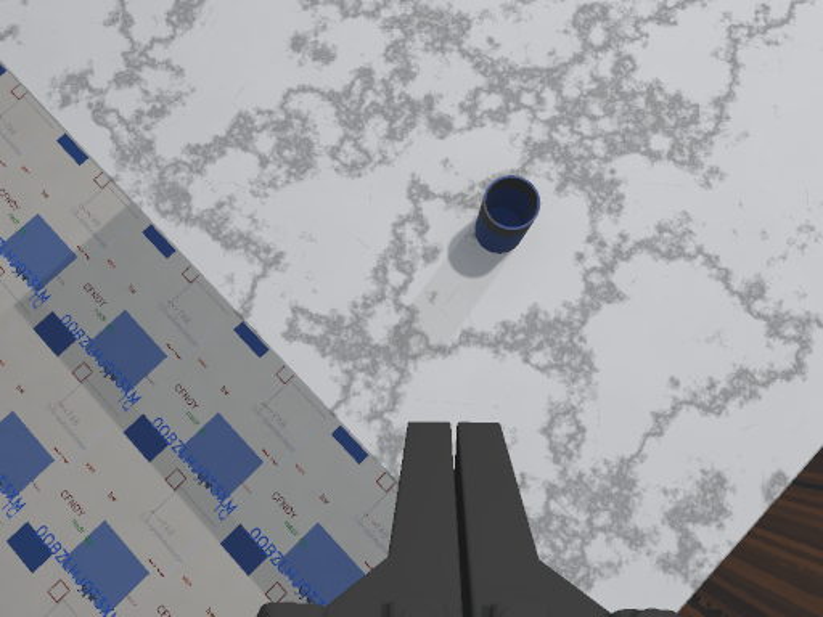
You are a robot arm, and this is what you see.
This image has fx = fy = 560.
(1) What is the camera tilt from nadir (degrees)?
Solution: 10°.
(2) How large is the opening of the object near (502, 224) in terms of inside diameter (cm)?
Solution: 3.0 cm.
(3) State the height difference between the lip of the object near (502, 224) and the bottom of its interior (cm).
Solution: 4.9 cm.
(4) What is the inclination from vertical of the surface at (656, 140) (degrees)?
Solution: 90°.
